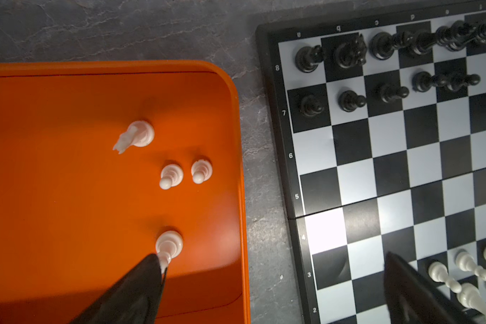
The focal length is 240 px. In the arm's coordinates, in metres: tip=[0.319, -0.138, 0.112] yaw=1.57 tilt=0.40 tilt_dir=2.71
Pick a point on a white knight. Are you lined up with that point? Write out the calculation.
White knight: at (136, 134)
Spot straight below the gripper: (249, 180)
Offset right in the picture ≈ -0.075 m
Offset up in the picture ≈ 0.042 m
Picture right, in the arm's axes = (cos(yaw), sin(yaw)) = (cos(1.57), sin(1.57)) = (0.001, 1.000)
Picture up, in the arm's axes = (-sin(yaw), cos(yaw)) = (-1.000, 0.001)
Move = offset right · picture right + offset up · picture up = -0.075 · (0.001, 1.000) + 0.042 · (-1.000, 0.001) = (-0.042, -0.075) m
New position = tip + move = (0.319, -0.138) + (-0.042, -0.075) = (0.277, -0.213) m
Distance to move = √((-0.042)² + (-0.075)²) = 0.086 m
Lined up (within 0.02 m)? 0.086 ≥ 0.02, so no
